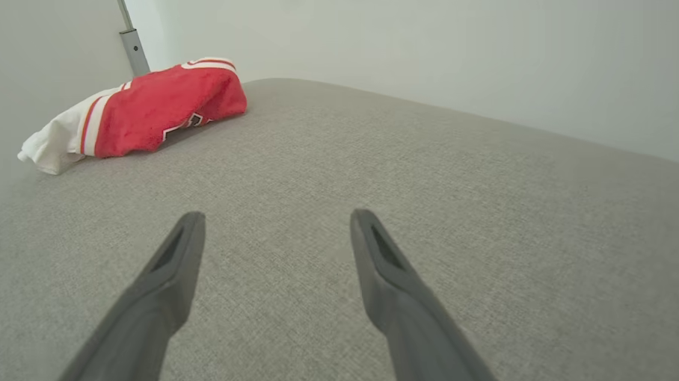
If you measured the garment with a tape, what would you get along its longest side? (in inches)
Answer:
8.7 in.
